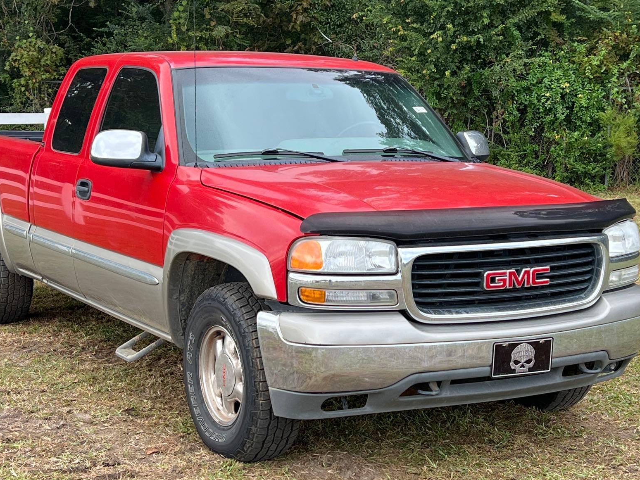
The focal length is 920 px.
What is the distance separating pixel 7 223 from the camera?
626 centimetres

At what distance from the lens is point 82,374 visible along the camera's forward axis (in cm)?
553

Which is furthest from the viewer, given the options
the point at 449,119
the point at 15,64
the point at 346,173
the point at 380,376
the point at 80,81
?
the point at 15,64

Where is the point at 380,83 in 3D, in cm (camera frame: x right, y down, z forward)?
(36, -93, 548)

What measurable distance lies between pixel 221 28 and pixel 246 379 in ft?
52.0

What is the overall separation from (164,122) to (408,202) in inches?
59.4

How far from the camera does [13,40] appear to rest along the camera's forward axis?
21.4 metres

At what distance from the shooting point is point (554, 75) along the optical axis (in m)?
15.5

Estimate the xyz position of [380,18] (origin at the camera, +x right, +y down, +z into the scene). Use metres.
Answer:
(1.12, -4.10, 17.16)

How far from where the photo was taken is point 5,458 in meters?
4.16

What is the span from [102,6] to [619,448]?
67.6ft

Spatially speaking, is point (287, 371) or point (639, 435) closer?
point (287, 371)

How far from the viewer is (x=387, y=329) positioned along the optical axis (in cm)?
357

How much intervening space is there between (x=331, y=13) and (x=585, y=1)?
570cm

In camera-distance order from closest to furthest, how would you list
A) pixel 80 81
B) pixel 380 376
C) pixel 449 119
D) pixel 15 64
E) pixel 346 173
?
pixel 380 376 < pixel 346 173 < pixel 80 81 < pixel 449 119 < pixel 15 64

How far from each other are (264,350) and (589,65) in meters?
13.0

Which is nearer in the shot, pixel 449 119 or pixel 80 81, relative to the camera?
pixel 80 81

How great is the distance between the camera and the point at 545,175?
1586 cm

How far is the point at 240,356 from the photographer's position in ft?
12.8

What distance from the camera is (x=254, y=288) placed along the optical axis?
3766 millimetres

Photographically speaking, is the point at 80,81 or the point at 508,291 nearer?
the point at 508,291

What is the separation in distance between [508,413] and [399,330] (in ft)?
5.20

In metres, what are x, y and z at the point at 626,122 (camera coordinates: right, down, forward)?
(4.99, -1.91, 15.07)
